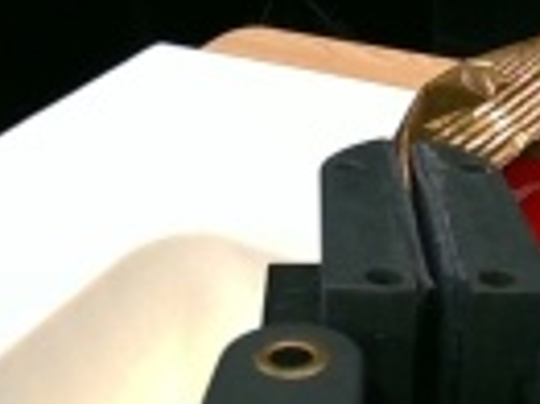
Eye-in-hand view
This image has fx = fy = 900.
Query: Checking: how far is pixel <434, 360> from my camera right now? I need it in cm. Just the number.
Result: 8.4
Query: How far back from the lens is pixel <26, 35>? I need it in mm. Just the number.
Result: 1229
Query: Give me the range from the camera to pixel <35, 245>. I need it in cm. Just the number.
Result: 44.5
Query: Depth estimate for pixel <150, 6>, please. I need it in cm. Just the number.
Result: 137.6
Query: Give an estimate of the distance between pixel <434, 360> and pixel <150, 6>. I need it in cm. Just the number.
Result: 134.3
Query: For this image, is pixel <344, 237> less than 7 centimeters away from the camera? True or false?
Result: False
